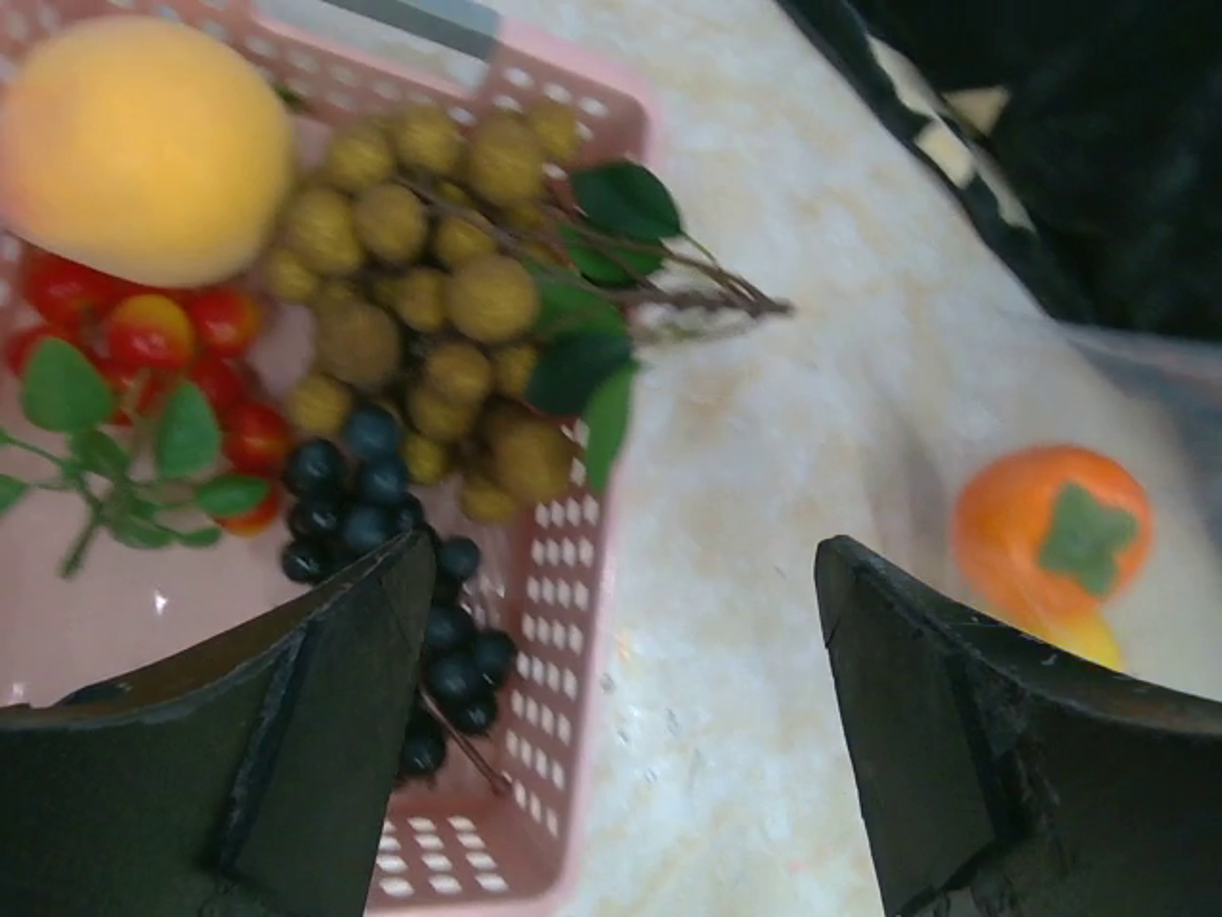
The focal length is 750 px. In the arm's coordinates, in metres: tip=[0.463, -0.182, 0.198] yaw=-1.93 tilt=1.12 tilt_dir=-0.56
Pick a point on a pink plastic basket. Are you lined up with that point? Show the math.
Pink plastic basket: pixel (464, 849)
Where the gripper would land if it went straight down: (473, 585)
Offset right in the image: about -0.006 m
Offset up in the image: about -0.089 m
Image right, in the arm's axes = (cos(yaw), sin(yaw)) = (cos(-1.93), sin(-1.93)) = (-0.352, -0.936)
Image up, in the arm's axes = (-sin(yaw), cos(yaw)) = (0.936, -0.352)
Move = offset right * image right + offset up * image up = -0.006 * (-0.352, -0.936) + (-0.089) * (0.936, -0.352) = (-0.081, 0.037) m
New position = tip + move = (0.463, -0.182) + (-0.081, 0.037) = (0.382, -0.145) m
Length of the move = sqrt((-0.081)^2 + 0.037^2) = 0.089 m
Lined up (within 0.02 m)? 0.089 >= 0.02, so no
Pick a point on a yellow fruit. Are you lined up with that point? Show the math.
Yellow fruit: pixel (489, 291)
Where the gripper would land if it went straight down: (473, 585)
Offset right in the image: about -0.016 m (measured in the arm's xy plane; from this camera angle, the point appears right of the landing spot)
Offset up in the image: about 0.084 m
Image right, in the arm's axes = (cos(yaw), sin(yaw)) = (cos(-1.93), sin(-1.93)) = (-0.352, -0.936)
Image up, in the arm's axes = (-sin(yaw), cos(yaw)) = (0.936, -0.352)
Move = offset right * image right + offset up * image up = -0.016 * (-0.352, -0.936) + 0.084 * (0.936, -0.352) = (0.084, -0.015) m
New position = tip + move = (0.463, -0.182) + (0.084, -0.015) = (0.547, -0.197) m
Length of the move = sqrt(0.084^2 + (-0.015)^2) = 0.085 m
Lined up (within 0.02 m)? 0.085 >= 0.02, so no
